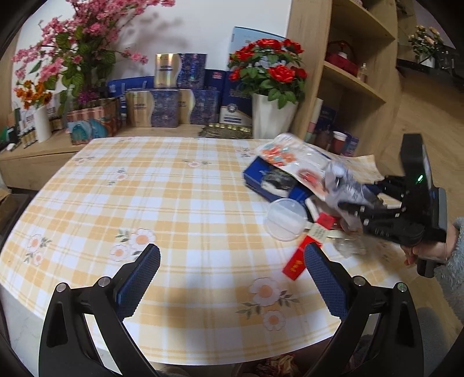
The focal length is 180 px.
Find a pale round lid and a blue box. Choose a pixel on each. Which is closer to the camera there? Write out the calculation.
Pale round lid: pixel (286, 220), depth ≈ 25.2 cm
Blue box: pixel (197, 105), depth ≈ 69.0 cm
Compare the depths: 25.2 < 69.0
Answer: pale round lid
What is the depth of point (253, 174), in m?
0.320
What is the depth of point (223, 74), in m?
0.658
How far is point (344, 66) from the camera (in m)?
0.564
